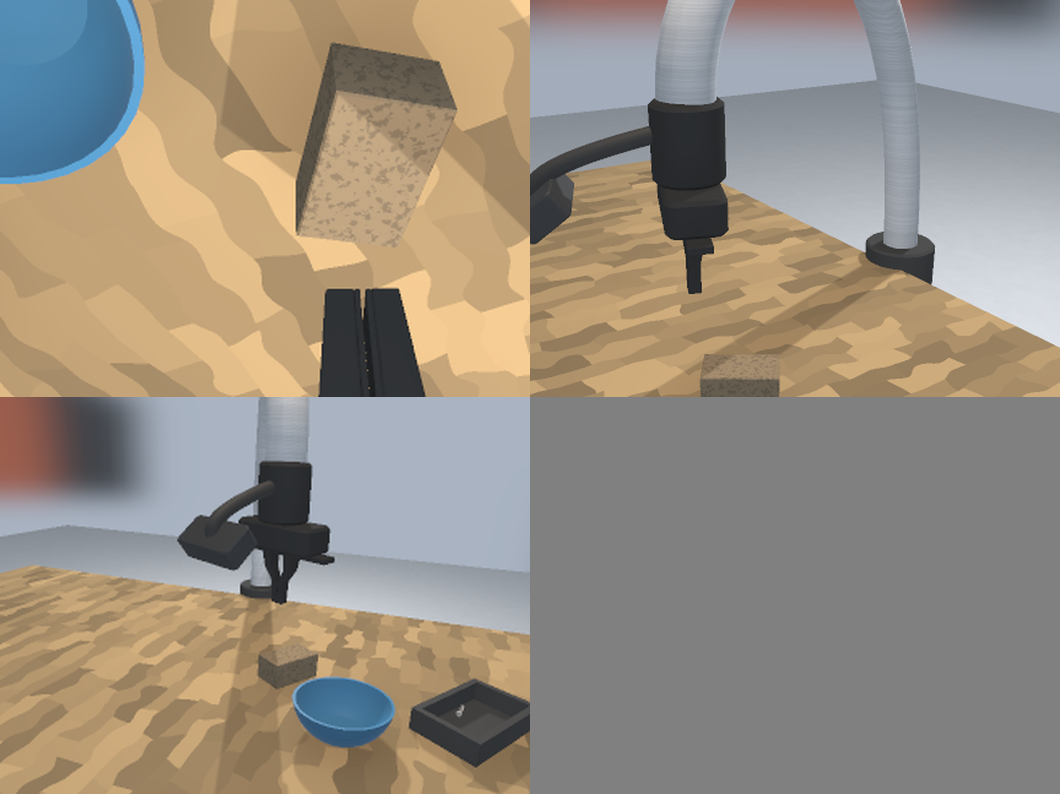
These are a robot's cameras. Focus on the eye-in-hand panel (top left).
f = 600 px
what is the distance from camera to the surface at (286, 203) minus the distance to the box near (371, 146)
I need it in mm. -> The additional distance from the camera to the surface at (286, 203), beyond the box near (371, 146), is 66 mm.
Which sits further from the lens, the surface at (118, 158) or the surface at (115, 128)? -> Given the surface at (115, 128) and the surface at (118, 158), the farther one from the lens is the surface at (118, 158).
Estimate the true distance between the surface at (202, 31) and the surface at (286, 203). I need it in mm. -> A string stretched from the surface at (202, 31) to the surface at (286, 203) would measure 89 mm.
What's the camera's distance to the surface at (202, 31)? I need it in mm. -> The z-distance from the camera to the surface at (202, 31) is 207 mm.
